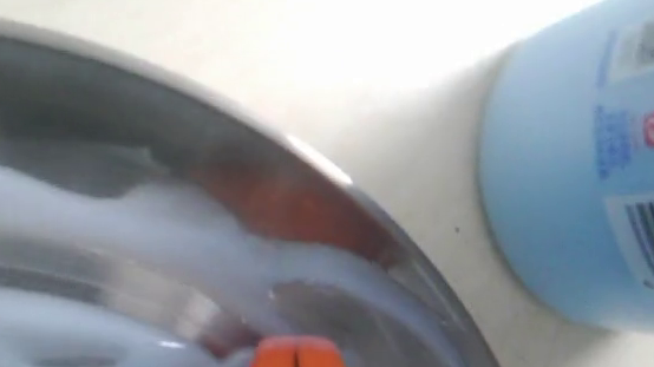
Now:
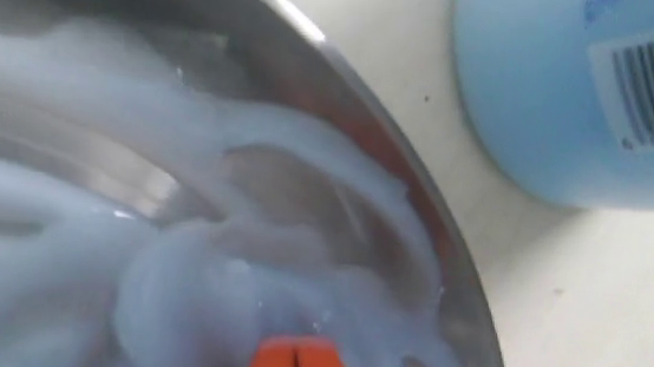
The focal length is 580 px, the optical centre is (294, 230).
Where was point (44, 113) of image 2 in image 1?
[121, 261]
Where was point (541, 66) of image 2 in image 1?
[561, 210]
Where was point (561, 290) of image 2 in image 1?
out of view
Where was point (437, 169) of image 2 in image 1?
[470, 294]
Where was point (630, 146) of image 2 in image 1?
[651, 286]
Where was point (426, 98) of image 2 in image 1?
[457, 230]
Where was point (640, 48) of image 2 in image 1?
[651, 205]
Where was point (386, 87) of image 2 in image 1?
[419, 222]
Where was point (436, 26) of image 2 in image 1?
[463, 166]
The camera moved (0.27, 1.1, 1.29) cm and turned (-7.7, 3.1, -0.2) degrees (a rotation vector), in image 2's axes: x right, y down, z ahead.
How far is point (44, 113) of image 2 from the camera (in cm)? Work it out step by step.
Match in image 1: (121, 261)
Lens distortion: small
Without the rotation = (121, 261) rotated by (7.7, -3.1, 0.2) degrees = (86, 182)
Disparity in y = 182 - 113 = 69 px
Pixels from centre = 182 - 230 = -48 px
Depth = (focal length · move down - pixels from centre · move ahead) / disparity = (580 · 1.1 - (-48) · 1.29) / 69 = (638 - (-61.92)) / 69 = 699.92 / 69 = 10.1 cm
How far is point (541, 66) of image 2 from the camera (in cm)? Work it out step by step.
Match in image 1: (561, 210)
Lens distortion: small
Without the rotation = (561, 210) rotated by (7.7, -3.1, 0.2) degrees = (527, 133)
Disparity in y = 133 - 66 = 67 px
Pixels from centre = 133 - 230 = -97 px
Depth = (focal length · move down - pixels from centre · move ahead) / disparity = (580 · 1.1 - (-97) · 1.29) / 67 = (638 - (-125.13)) / 67 = 763.13 / 67 = 11.4 cm
